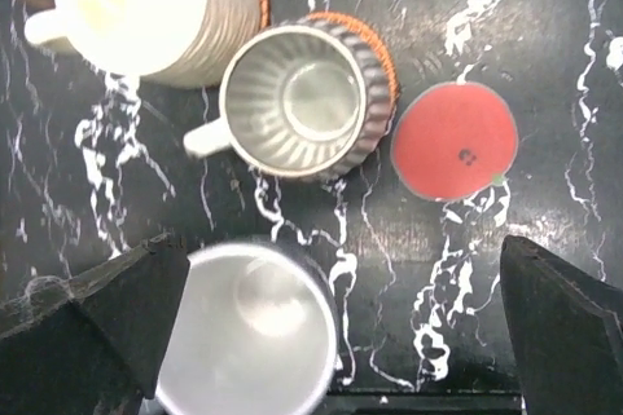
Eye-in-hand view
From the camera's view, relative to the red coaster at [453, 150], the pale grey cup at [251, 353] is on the left.
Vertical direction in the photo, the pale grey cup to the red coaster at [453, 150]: up.
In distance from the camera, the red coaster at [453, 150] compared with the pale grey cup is farther.
